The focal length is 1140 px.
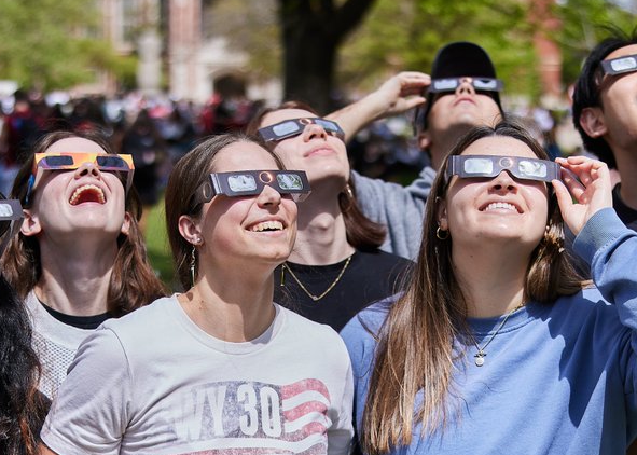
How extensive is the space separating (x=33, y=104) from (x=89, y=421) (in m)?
14.2

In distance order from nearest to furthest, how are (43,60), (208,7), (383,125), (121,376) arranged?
1. (121,376)
2. (383,125)
3. (43,60)
4. (208,7)

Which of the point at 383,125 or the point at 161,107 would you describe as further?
the point at 161,107

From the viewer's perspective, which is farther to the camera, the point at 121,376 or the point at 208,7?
the point at 208,7

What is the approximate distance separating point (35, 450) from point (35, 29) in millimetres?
54985

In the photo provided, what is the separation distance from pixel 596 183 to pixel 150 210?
52.7 ft

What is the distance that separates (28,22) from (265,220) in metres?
54.4

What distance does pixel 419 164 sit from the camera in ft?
53.9

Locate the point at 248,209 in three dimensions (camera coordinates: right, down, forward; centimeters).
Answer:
(-17, -4, 271)

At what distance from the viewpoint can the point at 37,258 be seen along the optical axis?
338cm

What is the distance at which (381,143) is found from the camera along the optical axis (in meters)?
17.9

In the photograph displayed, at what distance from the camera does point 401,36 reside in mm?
34977

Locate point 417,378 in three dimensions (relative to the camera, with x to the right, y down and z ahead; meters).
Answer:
(0.24, 0.36, 2.73)

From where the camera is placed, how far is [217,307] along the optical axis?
105 inches

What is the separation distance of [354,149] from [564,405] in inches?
355

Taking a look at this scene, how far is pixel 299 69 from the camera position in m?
16.2

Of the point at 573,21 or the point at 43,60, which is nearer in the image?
the point at 573,21

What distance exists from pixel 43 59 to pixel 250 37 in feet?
36.5

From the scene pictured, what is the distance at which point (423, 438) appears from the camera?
2677 mm

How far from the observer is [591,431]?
267 centimetres

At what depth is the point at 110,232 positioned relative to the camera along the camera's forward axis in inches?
129

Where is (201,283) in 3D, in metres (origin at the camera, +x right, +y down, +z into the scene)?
(-0.28, 0.13, 2.73)

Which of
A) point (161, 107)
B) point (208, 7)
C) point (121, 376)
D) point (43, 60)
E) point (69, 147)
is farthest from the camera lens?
point (208, 7)
